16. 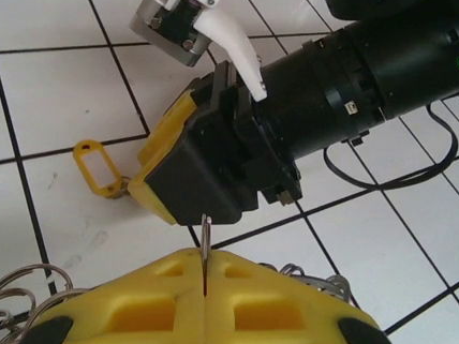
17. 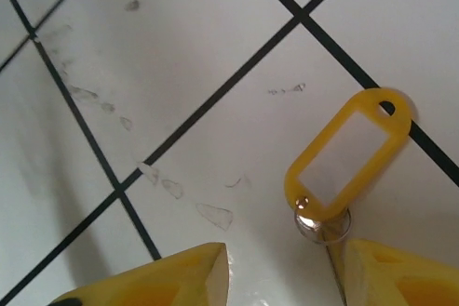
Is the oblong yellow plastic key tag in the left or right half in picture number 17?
Right

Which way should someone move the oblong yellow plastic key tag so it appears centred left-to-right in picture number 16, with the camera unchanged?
Right

